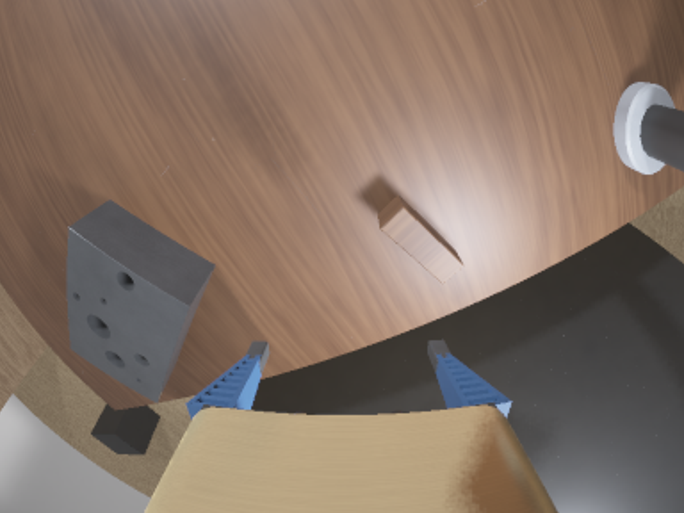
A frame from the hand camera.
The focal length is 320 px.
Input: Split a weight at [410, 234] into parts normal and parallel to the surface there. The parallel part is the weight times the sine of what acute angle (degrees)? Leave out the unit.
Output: 0
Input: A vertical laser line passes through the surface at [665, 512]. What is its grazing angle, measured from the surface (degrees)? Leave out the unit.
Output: 0
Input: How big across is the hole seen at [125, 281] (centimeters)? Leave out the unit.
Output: 1.9
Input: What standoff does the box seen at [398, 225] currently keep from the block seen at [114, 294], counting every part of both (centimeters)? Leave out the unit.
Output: 15.4
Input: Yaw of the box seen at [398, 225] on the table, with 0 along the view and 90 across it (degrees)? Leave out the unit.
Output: 51
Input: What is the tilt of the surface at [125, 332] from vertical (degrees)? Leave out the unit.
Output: 90
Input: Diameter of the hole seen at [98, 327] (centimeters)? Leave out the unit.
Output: 3.2
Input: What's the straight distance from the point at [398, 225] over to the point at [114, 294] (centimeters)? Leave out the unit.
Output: 24.4
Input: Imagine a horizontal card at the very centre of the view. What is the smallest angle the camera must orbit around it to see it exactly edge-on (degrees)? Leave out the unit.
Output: 60
